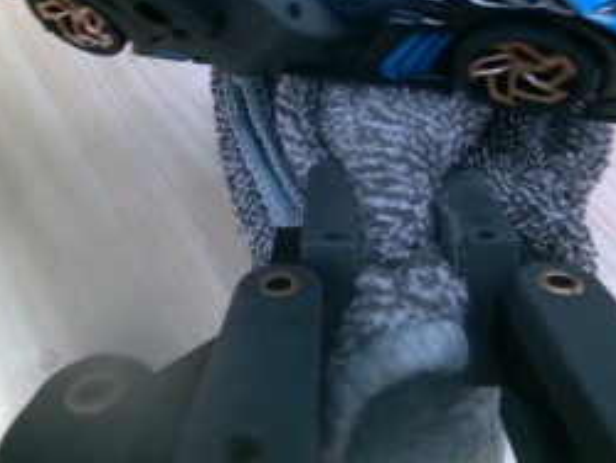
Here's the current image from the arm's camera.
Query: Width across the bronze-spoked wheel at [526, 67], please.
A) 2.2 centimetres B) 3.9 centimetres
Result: A)
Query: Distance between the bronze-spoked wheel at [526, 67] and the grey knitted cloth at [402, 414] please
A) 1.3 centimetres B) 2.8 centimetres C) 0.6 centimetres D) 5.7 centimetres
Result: D)
